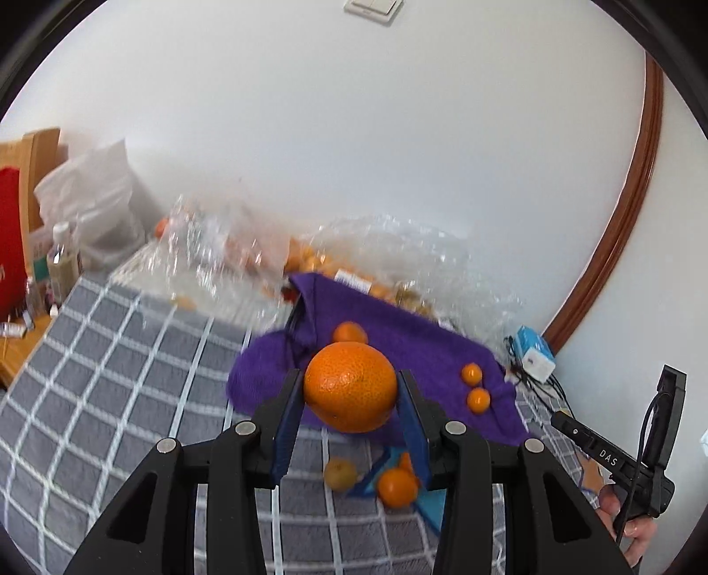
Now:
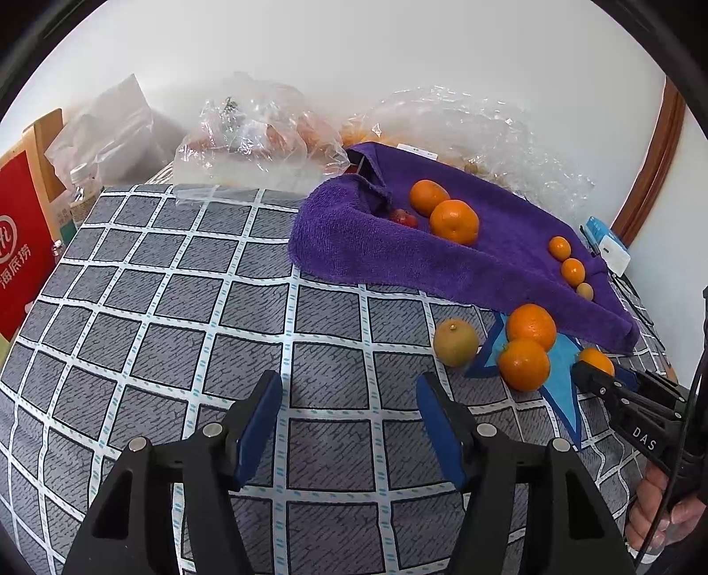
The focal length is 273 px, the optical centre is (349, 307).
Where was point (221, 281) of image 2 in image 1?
[176, 407]
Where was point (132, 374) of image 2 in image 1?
[113, 467]
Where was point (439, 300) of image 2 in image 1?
[337, 438]
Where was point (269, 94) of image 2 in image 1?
[232, 210]
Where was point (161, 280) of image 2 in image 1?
[130, 394]
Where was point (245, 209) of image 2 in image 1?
[196, 339]
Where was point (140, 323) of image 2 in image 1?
[116, 428]
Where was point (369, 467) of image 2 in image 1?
[270, 547]
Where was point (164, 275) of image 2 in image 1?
[132, 390]
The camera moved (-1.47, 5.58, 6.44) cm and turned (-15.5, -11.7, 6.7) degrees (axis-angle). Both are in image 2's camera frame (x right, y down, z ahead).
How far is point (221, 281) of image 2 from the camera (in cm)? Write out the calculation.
In image 1: (176, 407)
Lens distortion: too large to triangulate
Depth ≈ 15.2 cm
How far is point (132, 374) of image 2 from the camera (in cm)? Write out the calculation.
In image 1: (113, 467)
Lens distortion: too large to triangulate
Depth ≈ 10.0 cm
